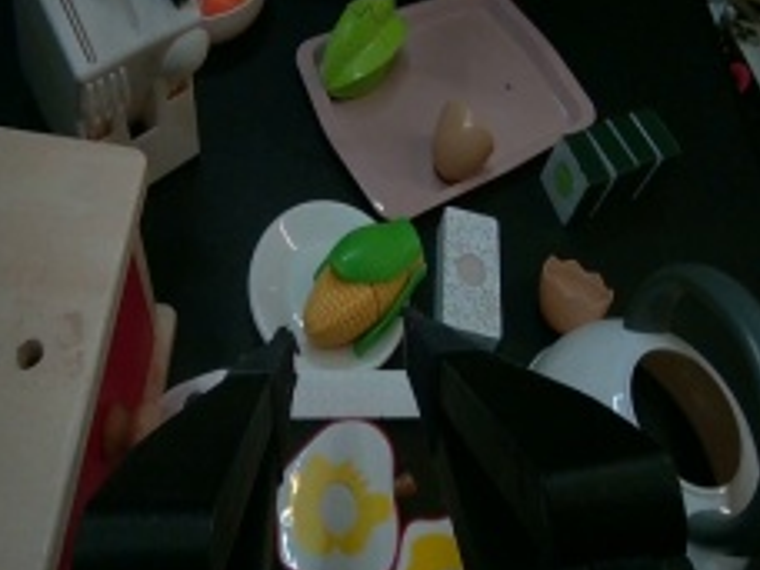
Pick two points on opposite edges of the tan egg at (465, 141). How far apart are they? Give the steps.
True size ≈ 4.1 cm
Endpoints: (435, 141), (491, 141)
Size in pixels = 491 - 435 = 56 px
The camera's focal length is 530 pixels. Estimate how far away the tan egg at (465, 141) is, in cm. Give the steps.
Distance = focal length · true size / size in pixels = 530 · 4.1 / 56 = 38.8 cm
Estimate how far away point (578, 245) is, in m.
0.39
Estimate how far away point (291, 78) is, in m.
0.43
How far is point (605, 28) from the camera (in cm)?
51.8
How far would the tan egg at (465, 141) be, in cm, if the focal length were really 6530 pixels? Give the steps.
Distance = focal length · true size / size in pixels = 6530 · 4.1 / 56 = 478.1 cm
